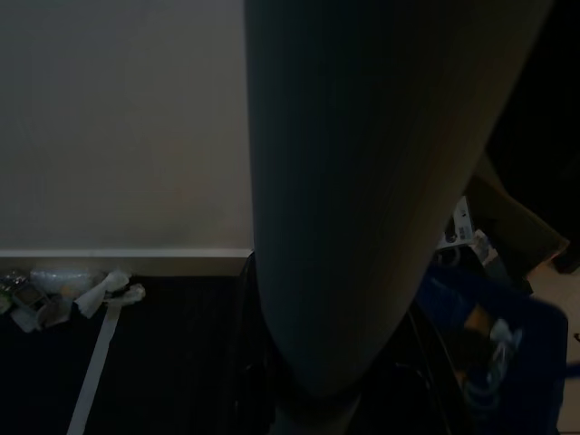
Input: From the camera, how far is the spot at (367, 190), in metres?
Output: I'd say 0.05 m.
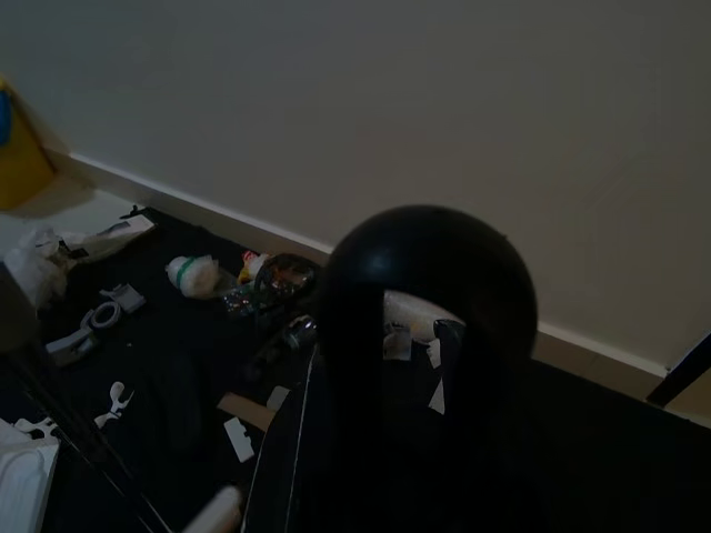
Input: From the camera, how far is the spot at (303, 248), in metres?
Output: I'd say 0.79 m.
